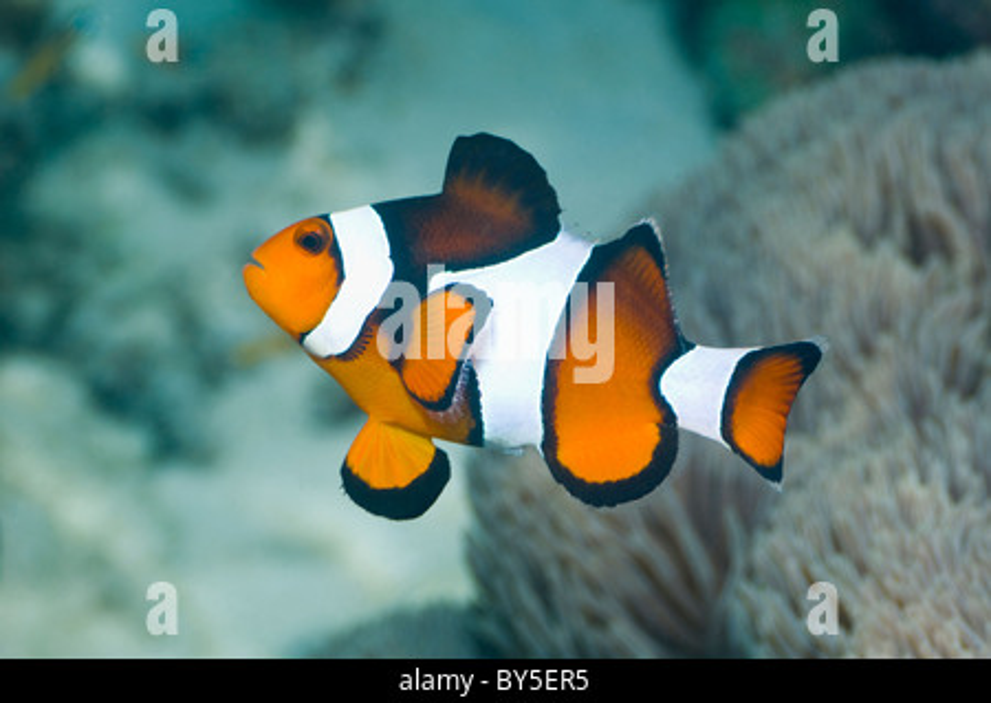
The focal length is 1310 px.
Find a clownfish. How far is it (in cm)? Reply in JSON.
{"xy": [514, 338], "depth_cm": 17.6}
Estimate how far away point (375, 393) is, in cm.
18.0
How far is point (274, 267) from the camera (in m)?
0.171
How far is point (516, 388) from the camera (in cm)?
17.6
